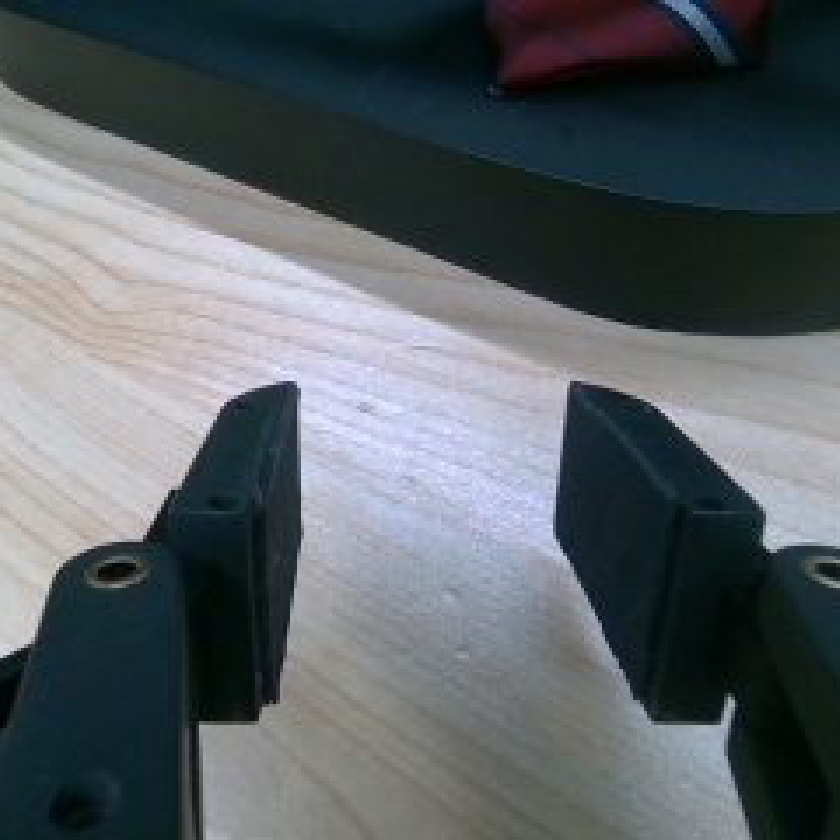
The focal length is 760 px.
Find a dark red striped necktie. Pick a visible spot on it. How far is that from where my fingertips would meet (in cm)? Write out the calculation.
Where the fingertips would meet: at (429, 464), depth ≈ 11.2 cm
Dark red striped necktie: at (565, 40), depth ≈ 16.7 cm
Forward = object depth - fingertip depth = 16.7 - 11.2 = 5.5 cm
Right of the fingertips ≈ 3.4 cm
Down from the fingertips ≈ -9.0 cm
Straight-line distance = √(forward² + right² + down²) = √(5.5² + 3.4² + (-9.0)²) = 11.1 cm
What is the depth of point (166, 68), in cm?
15.4
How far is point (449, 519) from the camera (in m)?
0.12
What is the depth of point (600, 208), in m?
0.12
